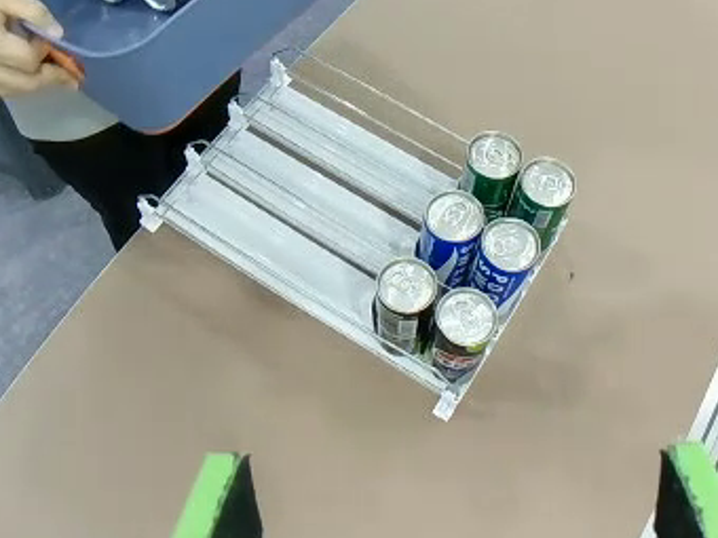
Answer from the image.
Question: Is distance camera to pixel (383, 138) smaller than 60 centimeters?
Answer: nope

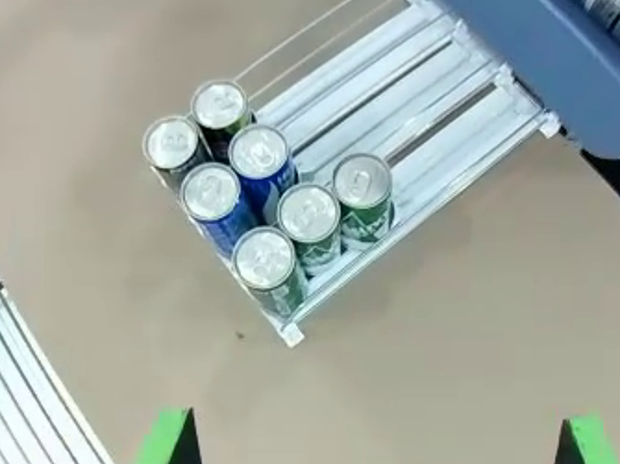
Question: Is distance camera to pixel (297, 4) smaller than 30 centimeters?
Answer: nope

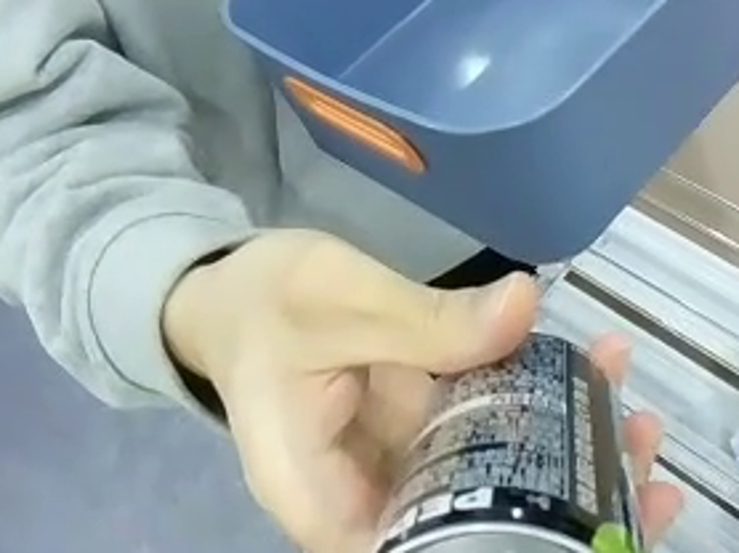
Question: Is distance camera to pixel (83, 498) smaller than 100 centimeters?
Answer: nope

